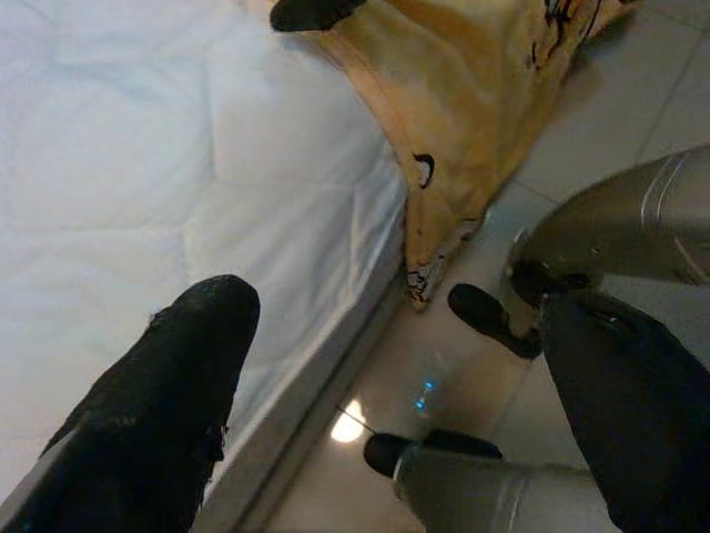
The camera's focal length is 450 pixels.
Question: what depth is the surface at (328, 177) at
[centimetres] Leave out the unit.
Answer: 30.2

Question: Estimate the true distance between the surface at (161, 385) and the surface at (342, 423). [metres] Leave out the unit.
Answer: 0.768

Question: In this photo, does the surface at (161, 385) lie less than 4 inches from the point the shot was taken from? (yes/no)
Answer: yes

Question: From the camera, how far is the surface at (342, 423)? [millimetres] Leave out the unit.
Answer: 791

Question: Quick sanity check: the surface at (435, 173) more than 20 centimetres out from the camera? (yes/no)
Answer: yes

